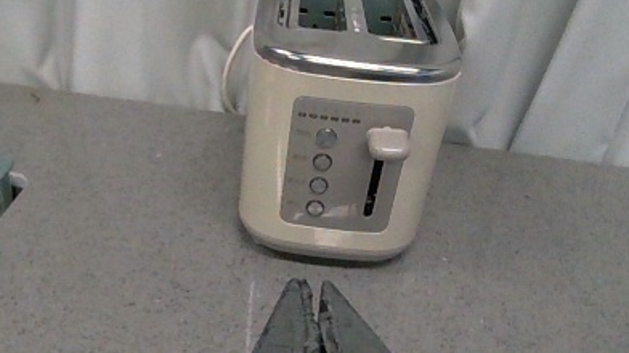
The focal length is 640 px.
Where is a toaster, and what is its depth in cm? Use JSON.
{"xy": [355, 71], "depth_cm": 42.8}
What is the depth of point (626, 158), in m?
0.700
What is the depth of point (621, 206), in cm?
64.0
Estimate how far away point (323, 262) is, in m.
0.536
